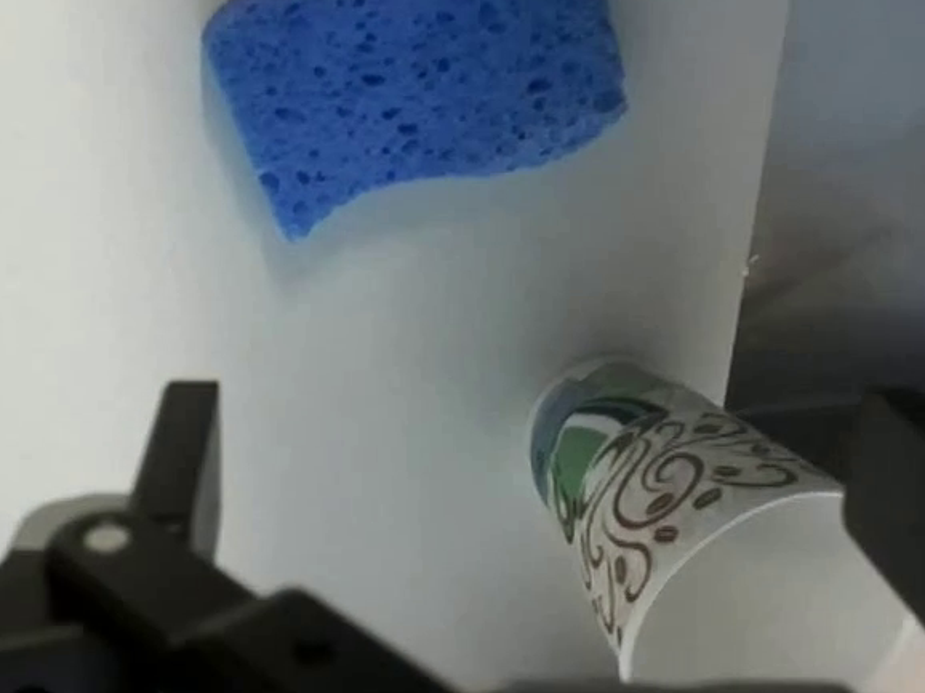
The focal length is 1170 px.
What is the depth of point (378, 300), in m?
0.38
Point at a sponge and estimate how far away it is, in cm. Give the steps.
Location: (410, 71)
Endpoints: (235, 121), (607, 6)
Size in the image = √((607 - 235)² + (121 - 6)²) = 389 px
True size ≈ 11.1 cm
Distance from the camera = focal length · true size / size in the image = 1170 · 11.1 / 389 = 33.4 cm
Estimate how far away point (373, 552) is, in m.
0.42
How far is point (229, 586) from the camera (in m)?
0.11
